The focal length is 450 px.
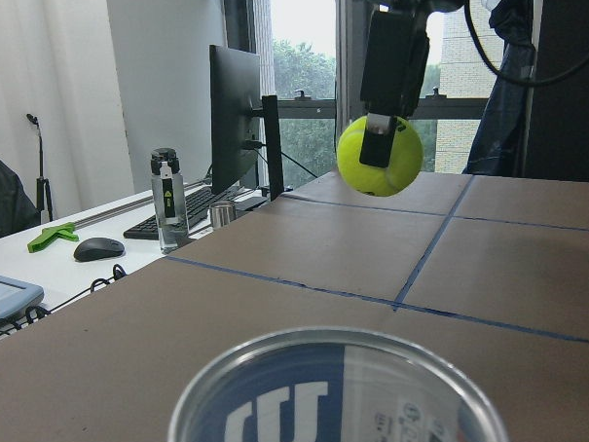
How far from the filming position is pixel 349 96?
4.461 ft

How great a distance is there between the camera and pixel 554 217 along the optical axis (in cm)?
88.7

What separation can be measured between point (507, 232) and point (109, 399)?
27.63 inches

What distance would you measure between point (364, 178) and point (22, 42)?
8.032ft

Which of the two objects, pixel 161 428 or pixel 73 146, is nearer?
pixel 161 428

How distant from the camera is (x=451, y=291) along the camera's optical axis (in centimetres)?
60.8

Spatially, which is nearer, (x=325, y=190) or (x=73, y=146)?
(x=325, y=190)

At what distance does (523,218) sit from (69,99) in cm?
222.0

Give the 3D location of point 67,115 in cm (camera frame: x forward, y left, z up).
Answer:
(234.8, 116.6, 54.4)

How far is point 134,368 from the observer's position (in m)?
0.47

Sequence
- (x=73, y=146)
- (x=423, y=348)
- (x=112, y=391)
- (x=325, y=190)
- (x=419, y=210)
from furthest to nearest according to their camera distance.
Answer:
1. (x=73, y=146)
2. (x=325, y=190)
3. (x=419, y=210)
4. (x=423, y=348)
5. (x=112, y=391)

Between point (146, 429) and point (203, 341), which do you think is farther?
point (203, 341)

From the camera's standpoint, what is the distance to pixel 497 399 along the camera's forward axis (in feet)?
1.33

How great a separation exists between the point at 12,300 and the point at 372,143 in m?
0.73

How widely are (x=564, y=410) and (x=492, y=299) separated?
20.5 centimetres

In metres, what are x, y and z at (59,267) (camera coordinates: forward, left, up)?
(0.987, 0.509, -0.100)

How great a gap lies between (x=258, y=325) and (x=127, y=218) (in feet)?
2.96

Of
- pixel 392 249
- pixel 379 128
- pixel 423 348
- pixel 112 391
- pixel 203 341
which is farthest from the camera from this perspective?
pixel 392 249

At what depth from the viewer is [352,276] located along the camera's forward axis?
2.189ft

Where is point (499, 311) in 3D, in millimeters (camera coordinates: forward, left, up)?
(555, -254, -111)

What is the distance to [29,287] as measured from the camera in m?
0.83

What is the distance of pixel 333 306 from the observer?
0.58m

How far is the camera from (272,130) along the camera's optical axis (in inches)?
48.01
